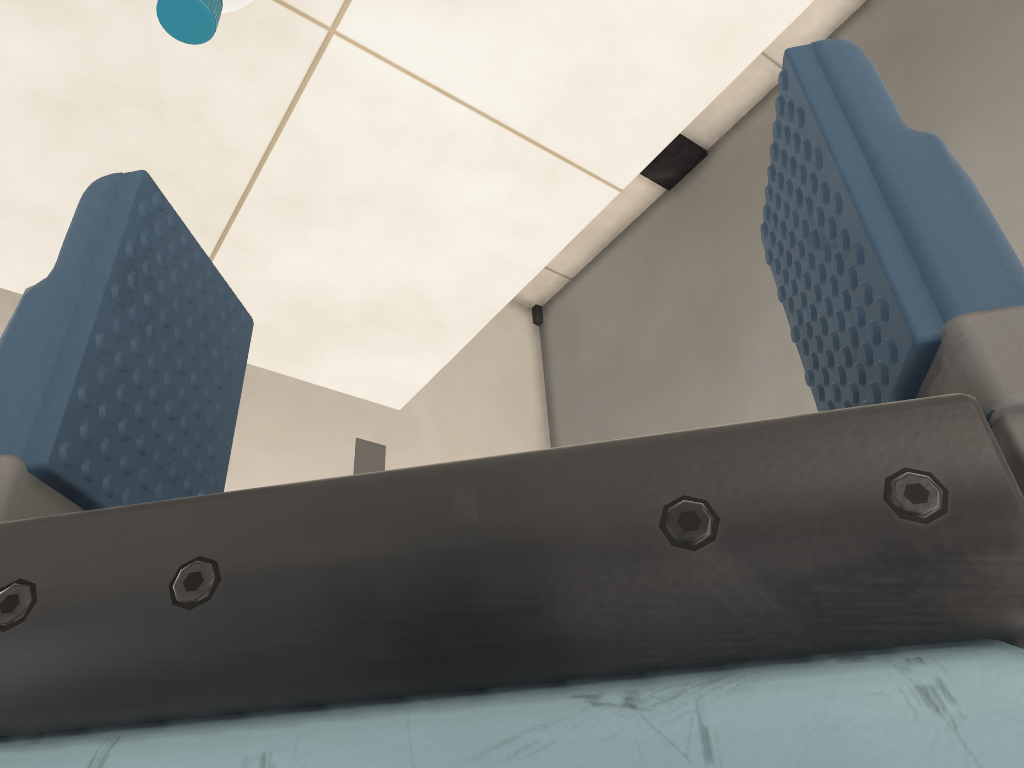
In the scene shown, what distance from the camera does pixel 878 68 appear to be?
1349 mm

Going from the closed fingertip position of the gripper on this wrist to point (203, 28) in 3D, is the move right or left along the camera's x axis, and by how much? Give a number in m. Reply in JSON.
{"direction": "left", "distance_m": 0.147}

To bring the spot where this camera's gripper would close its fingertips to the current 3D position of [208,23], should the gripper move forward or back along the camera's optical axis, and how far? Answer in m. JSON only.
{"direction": "forward", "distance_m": 0.254}

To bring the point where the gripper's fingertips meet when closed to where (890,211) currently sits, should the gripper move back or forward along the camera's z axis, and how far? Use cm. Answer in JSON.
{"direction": "back", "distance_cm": 4.1}

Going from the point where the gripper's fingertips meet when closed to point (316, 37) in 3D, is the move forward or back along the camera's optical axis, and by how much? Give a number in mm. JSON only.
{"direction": "forward", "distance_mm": 473}

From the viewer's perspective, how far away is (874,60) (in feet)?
4.467

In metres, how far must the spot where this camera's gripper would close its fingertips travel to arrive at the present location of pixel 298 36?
0.552

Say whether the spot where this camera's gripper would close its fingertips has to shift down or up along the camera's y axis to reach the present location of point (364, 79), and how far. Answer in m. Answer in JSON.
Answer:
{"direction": "up", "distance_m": 0.220}

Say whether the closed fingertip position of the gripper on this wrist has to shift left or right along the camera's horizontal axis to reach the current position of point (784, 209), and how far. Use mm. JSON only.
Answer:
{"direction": "right", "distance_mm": 47}

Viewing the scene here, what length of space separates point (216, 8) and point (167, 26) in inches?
1.00

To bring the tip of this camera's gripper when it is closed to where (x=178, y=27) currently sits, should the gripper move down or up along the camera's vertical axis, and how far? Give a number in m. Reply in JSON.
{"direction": "up", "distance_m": 0.147}

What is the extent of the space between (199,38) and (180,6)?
0.017 meters

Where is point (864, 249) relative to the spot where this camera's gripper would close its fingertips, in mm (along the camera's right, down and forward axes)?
(46, 14, -40)

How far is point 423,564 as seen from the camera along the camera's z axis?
2.57 inches

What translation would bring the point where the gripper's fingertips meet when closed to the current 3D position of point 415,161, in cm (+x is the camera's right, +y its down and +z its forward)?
(-8.2, -17.3, 57.5)

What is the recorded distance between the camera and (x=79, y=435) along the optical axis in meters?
0.095

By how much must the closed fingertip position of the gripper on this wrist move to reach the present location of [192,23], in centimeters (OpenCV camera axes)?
(-15.2, -14.8, 25.3)

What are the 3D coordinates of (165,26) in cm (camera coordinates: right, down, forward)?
(-17.1, -17.6, 38.1)

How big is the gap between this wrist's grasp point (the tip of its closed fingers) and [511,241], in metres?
0.675
